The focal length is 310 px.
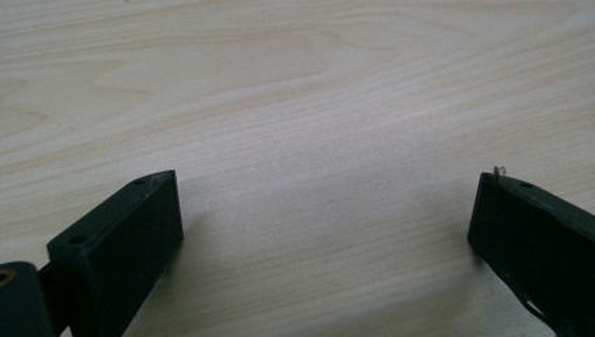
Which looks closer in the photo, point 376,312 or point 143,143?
point 376,312

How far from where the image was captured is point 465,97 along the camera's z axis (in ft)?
0.407

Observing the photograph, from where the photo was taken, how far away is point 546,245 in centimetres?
6.4

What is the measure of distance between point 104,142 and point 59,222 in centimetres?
3.2

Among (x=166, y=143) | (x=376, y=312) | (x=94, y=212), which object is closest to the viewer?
(x=94, y=212)

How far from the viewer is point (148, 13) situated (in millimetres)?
149

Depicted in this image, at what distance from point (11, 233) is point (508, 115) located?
185mm

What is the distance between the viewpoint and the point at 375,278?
0.094m

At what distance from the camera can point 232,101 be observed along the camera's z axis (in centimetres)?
12.4

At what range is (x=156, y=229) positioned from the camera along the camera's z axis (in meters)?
0.075

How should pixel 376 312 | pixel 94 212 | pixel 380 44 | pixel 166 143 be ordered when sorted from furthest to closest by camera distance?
1. pixel 380 44
2. pixel 166 143
3. pixel 376 312
4. pixel 94 212

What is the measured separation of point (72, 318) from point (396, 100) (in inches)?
4.72

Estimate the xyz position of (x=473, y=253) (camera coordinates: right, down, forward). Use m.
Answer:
(0.056, 0.027, 0.097)

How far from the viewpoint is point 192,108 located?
0.123 m

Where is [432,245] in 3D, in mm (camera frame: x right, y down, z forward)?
(44, 25, 98)

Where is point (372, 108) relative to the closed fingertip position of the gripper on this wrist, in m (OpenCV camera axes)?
(0.020, -0.031, 0.008)

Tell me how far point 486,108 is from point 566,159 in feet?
0.107

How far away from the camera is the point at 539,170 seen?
0.109 metres

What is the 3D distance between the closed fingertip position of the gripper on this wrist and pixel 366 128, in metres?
0.029

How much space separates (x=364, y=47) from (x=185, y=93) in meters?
0.081

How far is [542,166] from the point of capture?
0.360 ft

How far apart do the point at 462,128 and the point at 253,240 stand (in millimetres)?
89

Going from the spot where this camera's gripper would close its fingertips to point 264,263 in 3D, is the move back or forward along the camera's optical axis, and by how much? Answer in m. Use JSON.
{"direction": "back", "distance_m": 0.018}

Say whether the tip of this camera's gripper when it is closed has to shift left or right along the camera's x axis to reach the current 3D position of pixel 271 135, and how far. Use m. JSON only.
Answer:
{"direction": "left", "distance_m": 0.020}

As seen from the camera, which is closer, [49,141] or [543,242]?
[543,242]

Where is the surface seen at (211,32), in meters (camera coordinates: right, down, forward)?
(-0.041, -0.064, 0.142)
